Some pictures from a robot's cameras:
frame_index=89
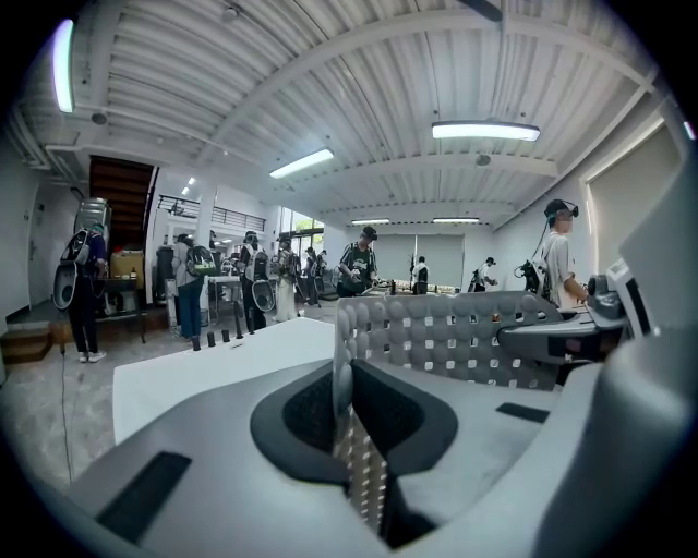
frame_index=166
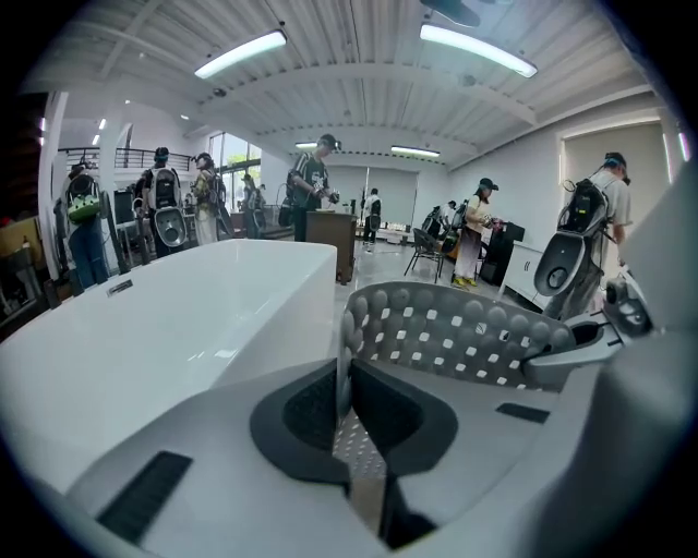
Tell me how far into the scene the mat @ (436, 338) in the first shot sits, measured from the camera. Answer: 0.5 feet from the camera.
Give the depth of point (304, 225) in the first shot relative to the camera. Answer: Roughly 16.6 feet.
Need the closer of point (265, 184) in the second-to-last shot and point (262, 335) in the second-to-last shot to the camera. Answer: Point (262, 335) in the second-to-last shot, I think.
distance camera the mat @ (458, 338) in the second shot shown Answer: The camera is 0.5 feet from the mat @ (458, 338) in the second shot shown.
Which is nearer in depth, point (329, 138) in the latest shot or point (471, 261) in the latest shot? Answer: Going with point (329, 138) in the latest shot.
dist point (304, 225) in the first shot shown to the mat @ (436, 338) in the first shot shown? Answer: About 17.8 feet, straight-line.
